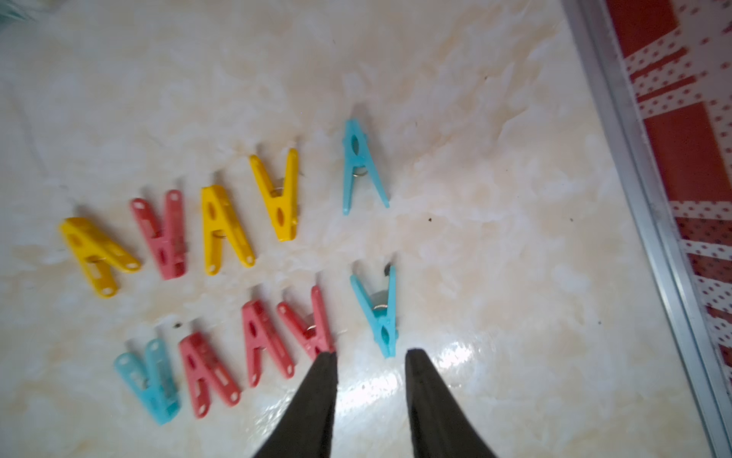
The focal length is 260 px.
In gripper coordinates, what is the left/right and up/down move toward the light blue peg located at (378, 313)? right 0.006 m and down 0.037 m
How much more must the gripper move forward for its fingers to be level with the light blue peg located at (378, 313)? 0.066 m
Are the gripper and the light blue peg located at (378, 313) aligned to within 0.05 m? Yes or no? yes
